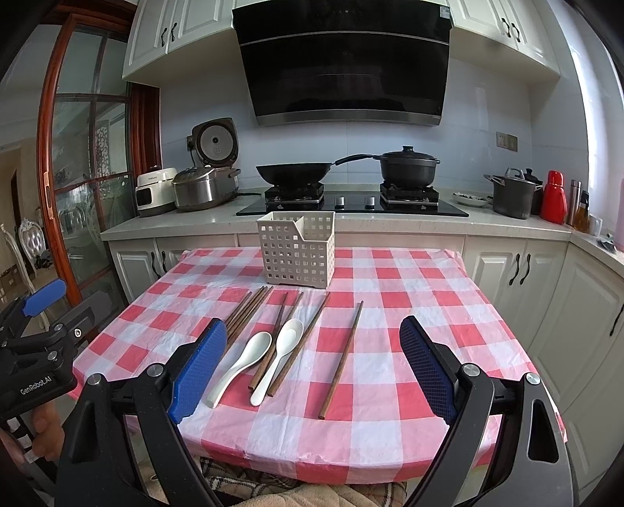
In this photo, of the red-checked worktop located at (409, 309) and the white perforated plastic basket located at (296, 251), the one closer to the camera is the red-checked worktop.
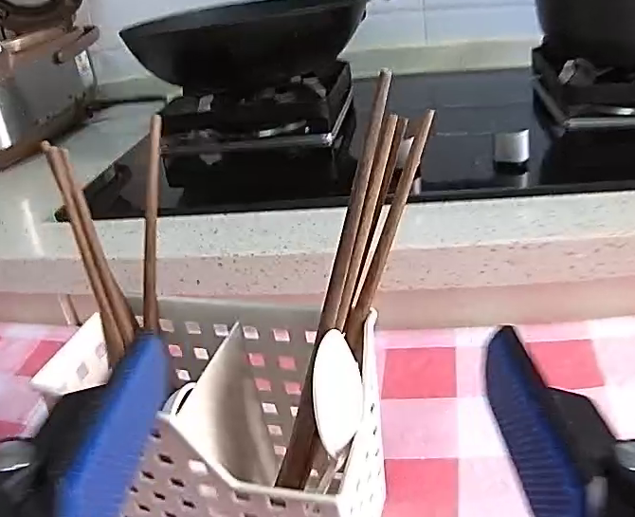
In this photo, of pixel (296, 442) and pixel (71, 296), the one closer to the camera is pixel (296, 442).
